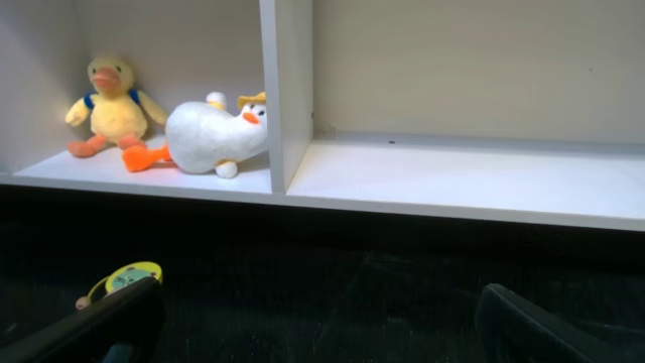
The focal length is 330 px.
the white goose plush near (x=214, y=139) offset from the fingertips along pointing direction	24 cm
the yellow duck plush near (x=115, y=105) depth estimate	42 cm
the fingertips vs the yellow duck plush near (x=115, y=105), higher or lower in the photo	Lower
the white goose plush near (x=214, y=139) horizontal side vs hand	Left
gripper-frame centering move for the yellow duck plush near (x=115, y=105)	Left by 27 cm, down by 4 cm
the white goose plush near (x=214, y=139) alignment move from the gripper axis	Left by 11 cm, down by 4 cm
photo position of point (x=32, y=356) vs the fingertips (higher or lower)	Lower
